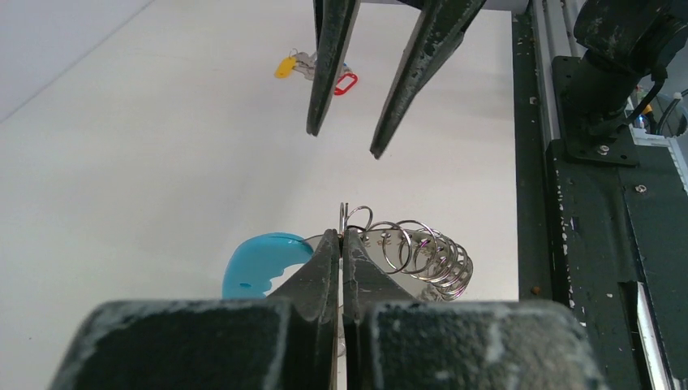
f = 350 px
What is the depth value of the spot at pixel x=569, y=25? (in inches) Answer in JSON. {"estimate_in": 21.9}
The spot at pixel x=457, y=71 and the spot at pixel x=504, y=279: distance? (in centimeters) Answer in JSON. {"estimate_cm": 32.0}
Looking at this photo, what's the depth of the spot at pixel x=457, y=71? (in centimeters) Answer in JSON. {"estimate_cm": 50.3}
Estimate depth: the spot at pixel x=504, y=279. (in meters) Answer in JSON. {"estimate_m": 0.312}
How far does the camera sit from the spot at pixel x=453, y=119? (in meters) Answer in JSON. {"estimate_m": 0.443}
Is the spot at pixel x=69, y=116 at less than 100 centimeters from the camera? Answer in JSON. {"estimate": true}
